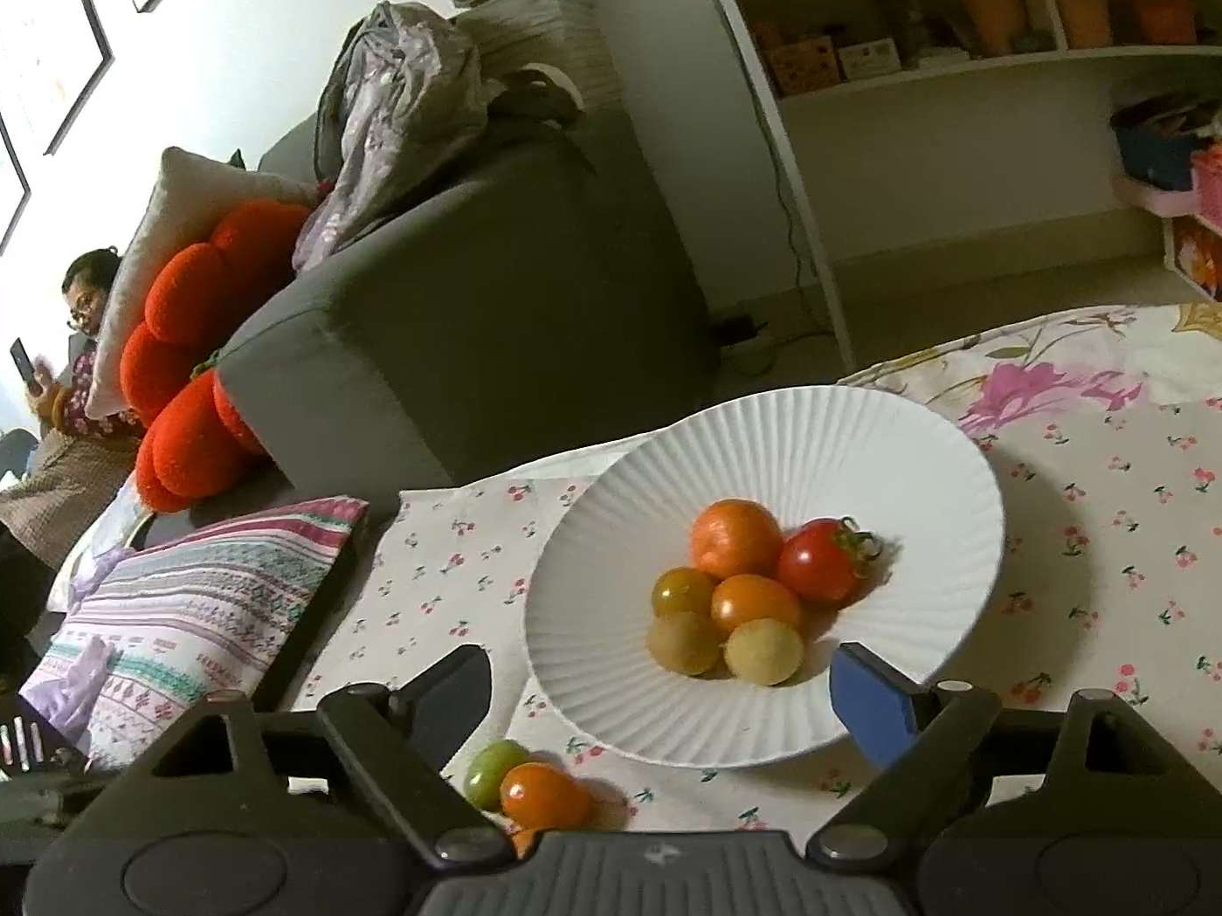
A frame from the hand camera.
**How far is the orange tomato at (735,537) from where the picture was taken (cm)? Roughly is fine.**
I'd say 28 centimetres.

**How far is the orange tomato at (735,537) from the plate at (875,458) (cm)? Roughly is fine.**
Around 8 centimetres.

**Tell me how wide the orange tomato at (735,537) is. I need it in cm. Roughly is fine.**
Looks like 4 centimetres.

